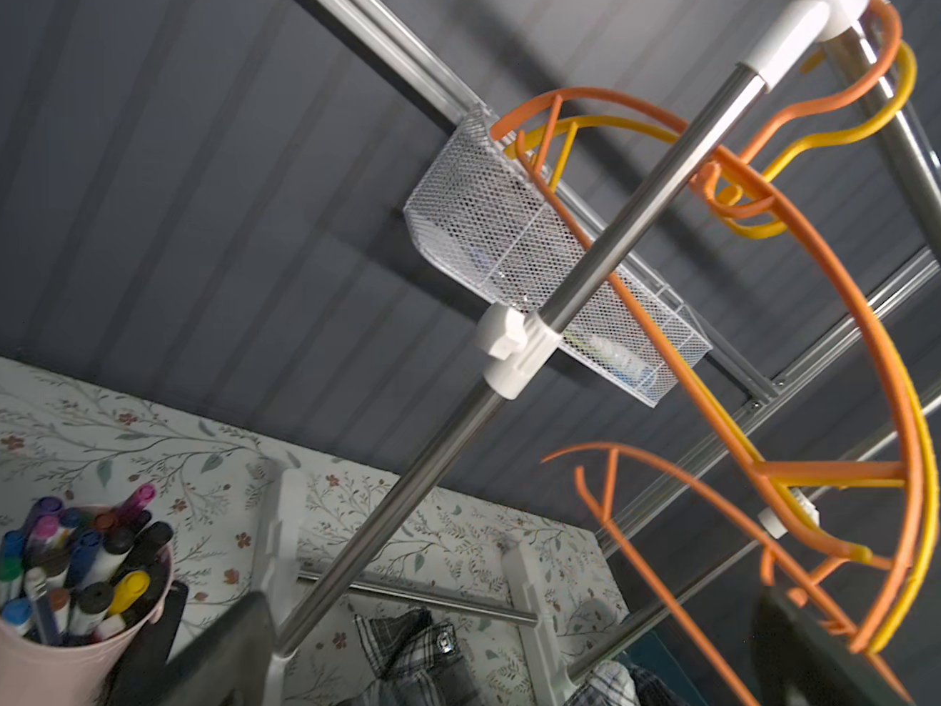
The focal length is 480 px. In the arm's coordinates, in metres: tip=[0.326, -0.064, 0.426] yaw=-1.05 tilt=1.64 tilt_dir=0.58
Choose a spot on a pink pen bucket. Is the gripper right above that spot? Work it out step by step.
Pink pen bucket: pixel (15, 687)
Spot straight below the gripper: below the picture
Error right in the picture: about -0.103 m
Error up in the picture: about 0.121 m
Picture right, in the arm's axes = (cos(yaw), sin(yaw)) = (cos(-1.05), sin(-1.05)) = (0.498, -0.867)
Picture up, in the arm's axes = (-sin(yaw), cos(yaw)) = (0.867, 0.498)
Move = error right * picture right + error up * picture up = -0.103 * (0.498, -0.867) + 0.121 * (0.867, 0.498) = (0.054, 0.150) m
New position = tip + move = (0.326, -0.064) + (0.054, 0.150) = (0.380, 0.086) m
Length of the move = sqrt(0.054^2 + 0.150^2) = 0.159 m
Lined up (within 0.02 m)? 0.159 >= 0.02, so no
